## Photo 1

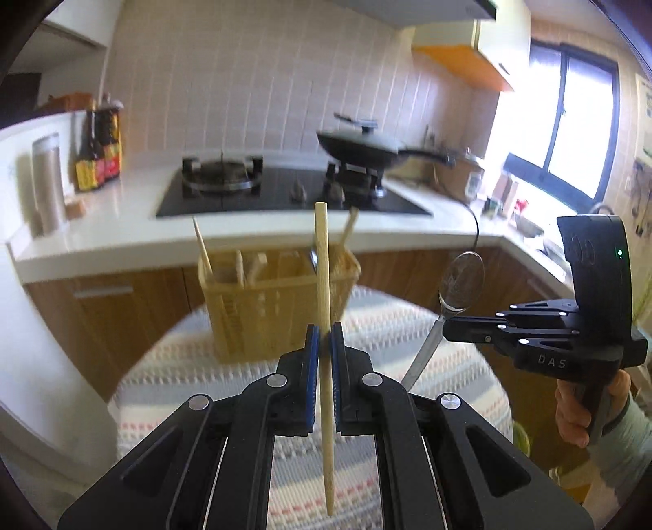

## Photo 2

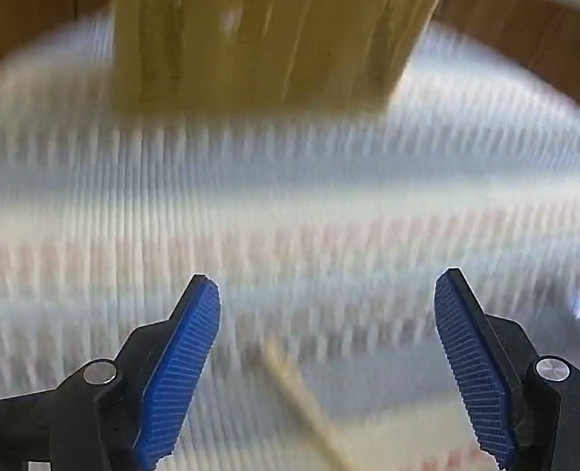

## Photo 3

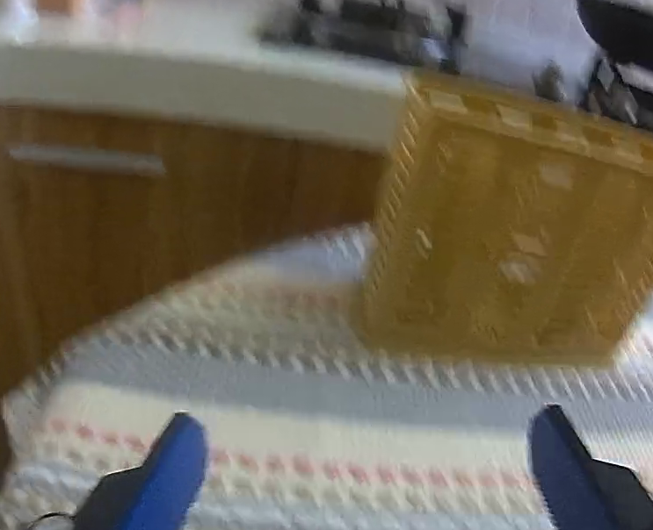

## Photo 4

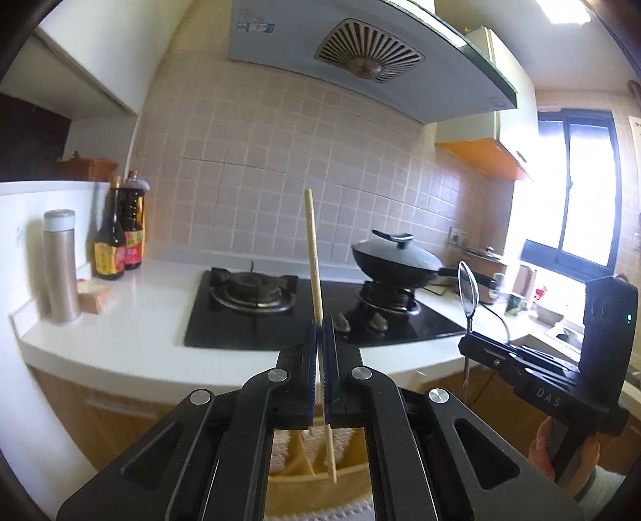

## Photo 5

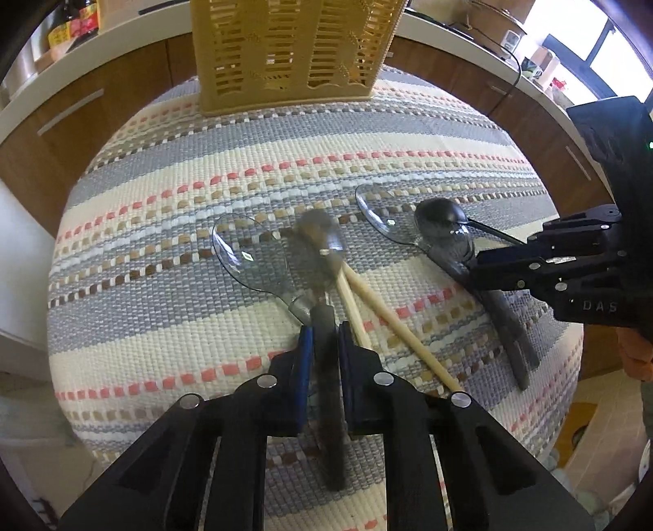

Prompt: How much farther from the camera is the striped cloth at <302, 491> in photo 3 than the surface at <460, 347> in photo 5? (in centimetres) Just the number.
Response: 8.1

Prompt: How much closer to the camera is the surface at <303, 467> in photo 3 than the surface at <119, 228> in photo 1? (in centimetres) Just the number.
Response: 9.6

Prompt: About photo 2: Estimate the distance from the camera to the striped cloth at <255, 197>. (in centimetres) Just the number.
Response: 24.1

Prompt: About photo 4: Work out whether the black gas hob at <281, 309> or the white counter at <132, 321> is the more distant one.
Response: black gas hob

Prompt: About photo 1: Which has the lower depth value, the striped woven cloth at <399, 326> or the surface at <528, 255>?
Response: striped woven cloth at <399, 326>

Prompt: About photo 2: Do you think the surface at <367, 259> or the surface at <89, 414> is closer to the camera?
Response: surface at <89, 414>

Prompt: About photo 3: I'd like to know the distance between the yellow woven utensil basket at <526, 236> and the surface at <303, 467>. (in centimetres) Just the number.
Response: 15.9

